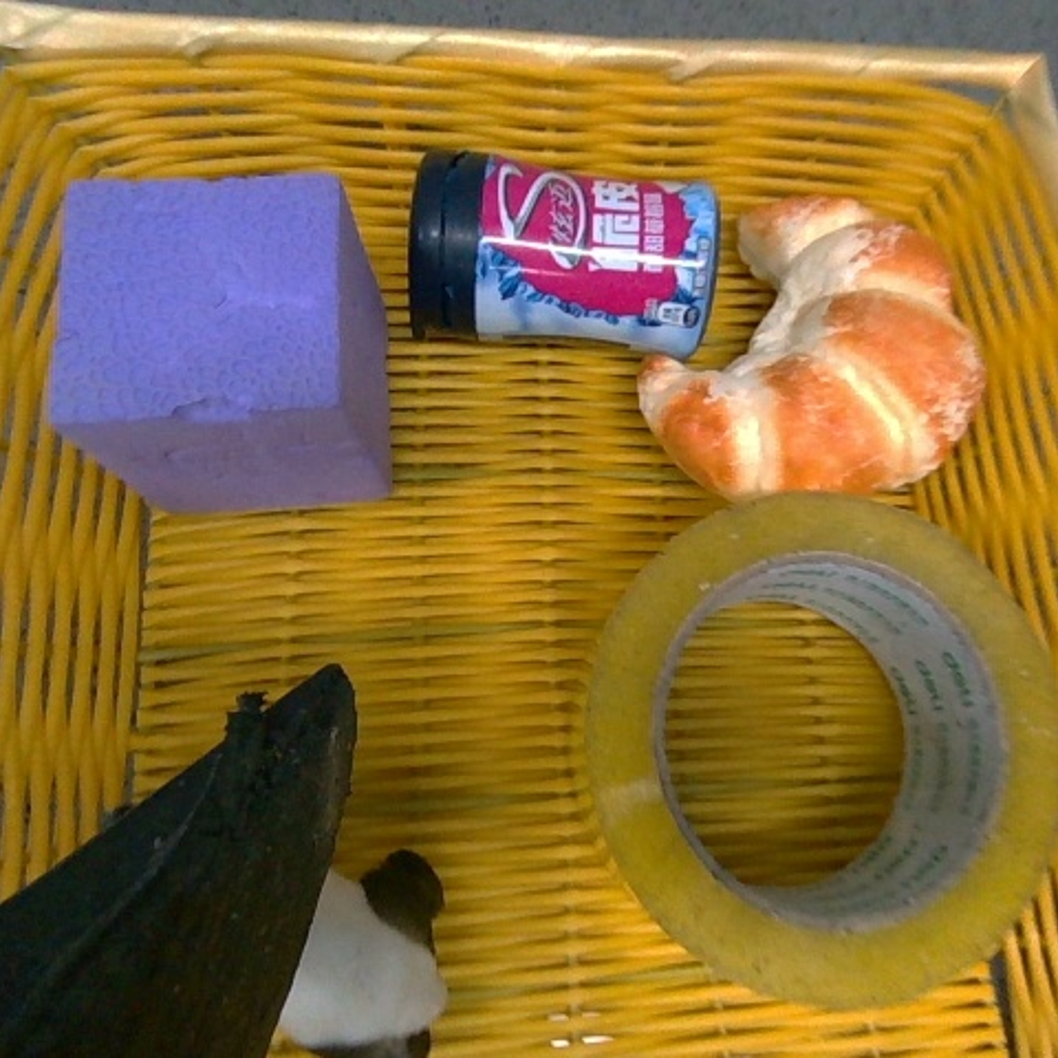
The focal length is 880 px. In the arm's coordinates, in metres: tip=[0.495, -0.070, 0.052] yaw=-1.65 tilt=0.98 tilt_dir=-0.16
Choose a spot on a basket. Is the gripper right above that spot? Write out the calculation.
Basket: at (102, 627)
Going straight down, the gripper lands at: (623, 816)
Offset right in the image ≈ -0.124 m
Offset up in the image ≈ 0.044 m
Image right, in the arm's axes = (cos(yaw), sin(yaw)) = (cos(-1.65), sin(-1.65)) = (-0.079, -0.997)
Image up, in the arm's axes = (-sin(yaw), cos(yaw)) = (0.997, -0.079)
Move = offset right × image right + offset up × image up = -0.124 × (-0.079, -0.997) + 0.044 × (0.997, -0.079) = (0.054, 0.120) m
Target = tip + move = (0.495, -0.070) + (0.054, 0.120) = (0.549, 0.050) m
Length of the move = √(0.054² + 0.120²) = 0.132 m
Lined up (within 0.02 m)? 0.132 ≥ 0.02, so no
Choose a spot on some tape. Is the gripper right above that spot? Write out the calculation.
Tape: at (931, 898)
Going straight down, the gripper lands at: (623, 816)
Offset right in the image ≈ 0.067 m
Offset up in the image ≈ -0.014 m
Image right, in the arm's axes = (cos(yaw), sin(yaw)) = (cos(-1.65), sin(-1.65)) = (-0.079, -0.997)
Image up, in the arm's axes = (-sin(yaw), cos(yaw)) = (0.997, -0.079)
Move = offset right × image right + offset up × image up = 0.067 × (-0.079, -0.997) + (-0.014) × (0.997, -0.079) = (-0.019, -0.066) m
Target = tip + move = (0.495, -0.070) + (-0.019, -0.066) = (0.476, -0.136) m
Length of the move = √((-0.019)² + (-0.066)²) = 0.069 m
Lined up (within 0.02 m)? 0.069 ≥ 0.02, so no
